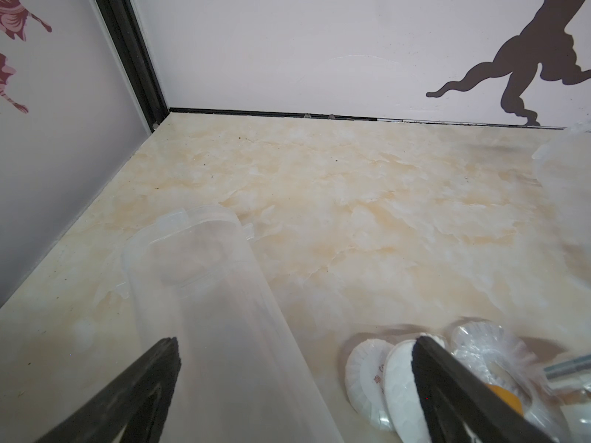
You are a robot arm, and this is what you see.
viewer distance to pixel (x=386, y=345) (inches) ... 7
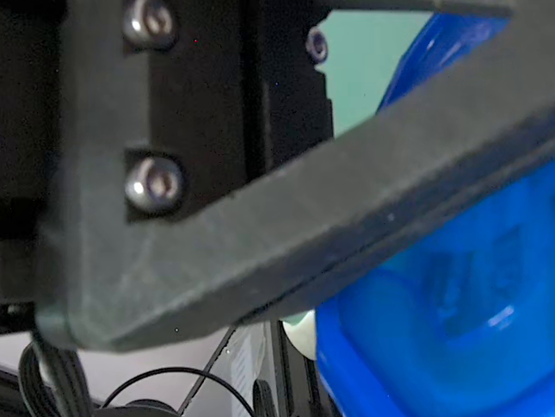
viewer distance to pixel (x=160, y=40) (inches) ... 3
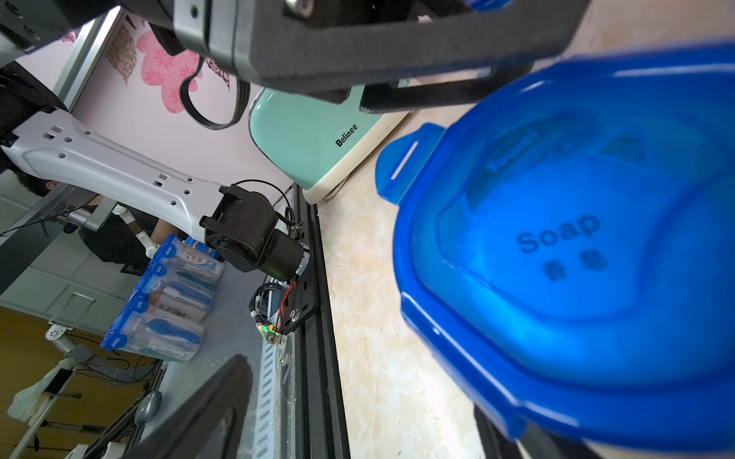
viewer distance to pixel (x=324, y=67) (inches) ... 3
